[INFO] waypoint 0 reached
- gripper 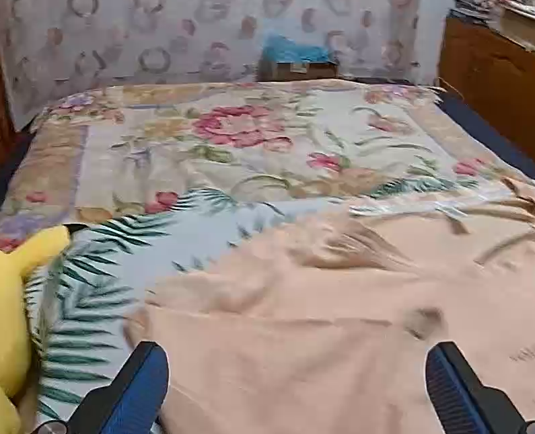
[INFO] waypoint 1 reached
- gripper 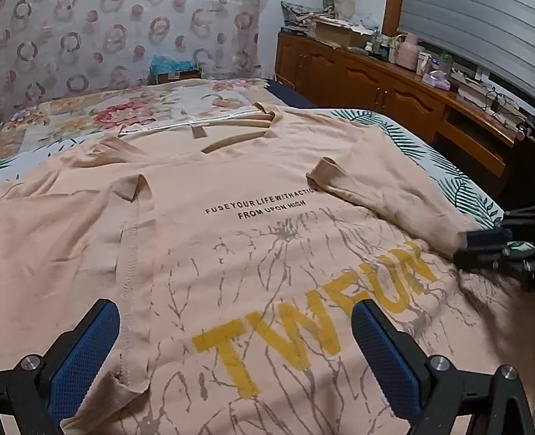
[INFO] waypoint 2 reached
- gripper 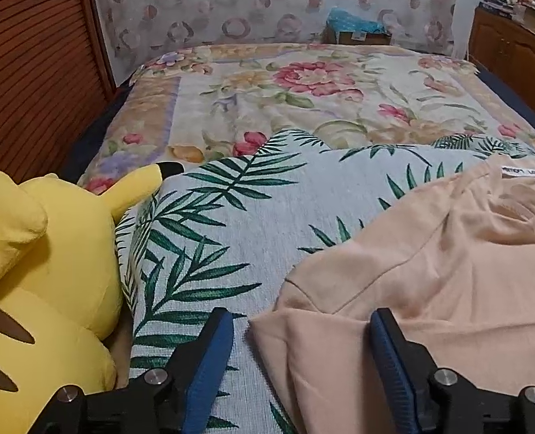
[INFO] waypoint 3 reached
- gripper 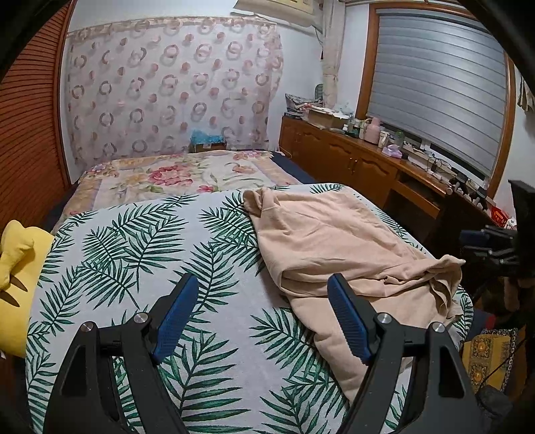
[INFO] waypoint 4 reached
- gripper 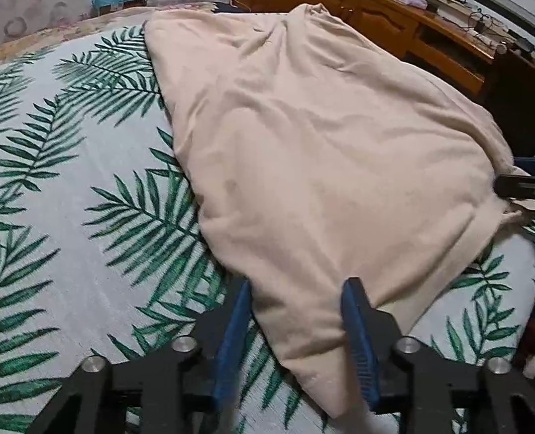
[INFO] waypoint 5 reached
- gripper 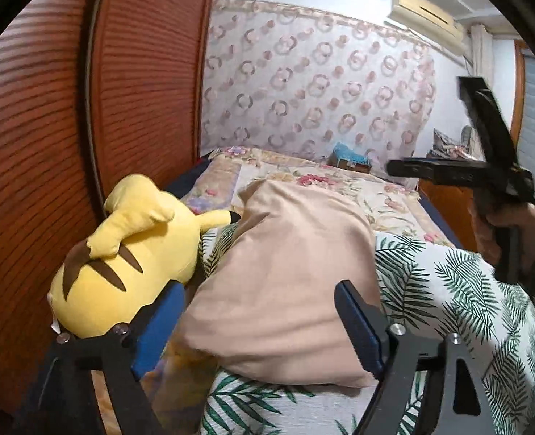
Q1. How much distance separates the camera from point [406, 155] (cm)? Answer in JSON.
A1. {"answer_cm": 176.0}

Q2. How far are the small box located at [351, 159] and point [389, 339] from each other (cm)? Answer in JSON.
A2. {"answer_cm": 187.5}

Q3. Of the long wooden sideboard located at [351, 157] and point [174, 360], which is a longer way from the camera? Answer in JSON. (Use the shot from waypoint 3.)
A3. {"answer": "long wooden sideboard located at [351, 157]"}

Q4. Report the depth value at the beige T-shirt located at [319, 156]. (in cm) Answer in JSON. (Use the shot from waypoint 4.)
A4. {"answer_cm": 15.4}

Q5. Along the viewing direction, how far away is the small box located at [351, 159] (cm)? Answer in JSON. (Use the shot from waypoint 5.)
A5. {"answer_cm": 174.0}

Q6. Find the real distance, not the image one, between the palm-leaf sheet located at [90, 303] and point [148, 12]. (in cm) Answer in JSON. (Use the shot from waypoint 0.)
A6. {"answer_cm": 177.7}

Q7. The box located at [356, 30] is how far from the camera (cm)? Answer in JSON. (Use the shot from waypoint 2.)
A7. {"answer_cm": 142.1}

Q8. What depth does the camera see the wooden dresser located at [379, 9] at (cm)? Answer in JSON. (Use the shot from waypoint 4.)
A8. {"answer_cm": 108.3}

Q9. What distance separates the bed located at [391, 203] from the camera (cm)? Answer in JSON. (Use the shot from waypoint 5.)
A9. {"answer_cm": 104.2}

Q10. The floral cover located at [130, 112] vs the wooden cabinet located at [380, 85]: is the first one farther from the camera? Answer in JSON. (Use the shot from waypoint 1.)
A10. {"answer": false}

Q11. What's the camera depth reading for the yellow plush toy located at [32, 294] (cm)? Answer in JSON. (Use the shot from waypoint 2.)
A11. {"answer_cm": 25.3}

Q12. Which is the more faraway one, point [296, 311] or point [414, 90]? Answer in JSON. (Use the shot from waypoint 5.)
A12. {"answer": "point [414, 90]"}

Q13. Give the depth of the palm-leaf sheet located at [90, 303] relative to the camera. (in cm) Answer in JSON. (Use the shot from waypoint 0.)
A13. {"answer_cm": 24.4}

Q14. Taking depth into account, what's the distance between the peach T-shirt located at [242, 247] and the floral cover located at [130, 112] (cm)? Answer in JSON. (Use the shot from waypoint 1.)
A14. {"answer_cm": 98.9}

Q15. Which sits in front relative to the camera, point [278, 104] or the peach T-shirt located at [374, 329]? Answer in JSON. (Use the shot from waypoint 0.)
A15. {"answer": "peach T-shirt located at [374, 329]"}

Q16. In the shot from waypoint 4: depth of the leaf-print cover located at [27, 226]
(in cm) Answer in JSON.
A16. {"answer_cm": 12.2}

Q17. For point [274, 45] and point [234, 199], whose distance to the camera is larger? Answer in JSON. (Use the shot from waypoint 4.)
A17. {"answer": "point [274, 45]"}

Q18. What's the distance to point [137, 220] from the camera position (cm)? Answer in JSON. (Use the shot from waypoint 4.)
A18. {"answer_cm": 13.9}

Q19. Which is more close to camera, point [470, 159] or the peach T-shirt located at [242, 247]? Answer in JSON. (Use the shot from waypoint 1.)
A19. {"answer": "peach T-shirt located at [242, 247]"}

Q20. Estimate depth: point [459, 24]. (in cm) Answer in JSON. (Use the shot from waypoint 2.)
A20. {"answer_cm": 147.7}

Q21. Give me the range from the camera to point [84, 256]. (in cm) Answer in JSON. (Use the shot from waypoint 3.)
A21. {"answer_cm": 20.3}

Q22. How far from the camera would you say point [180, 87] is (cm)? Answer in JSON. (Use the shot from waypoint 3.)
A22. {"answer_cm": 145.9}

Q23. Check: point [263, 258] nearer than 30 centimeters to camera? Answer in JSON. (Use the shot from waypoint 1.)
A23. {"answer": true}

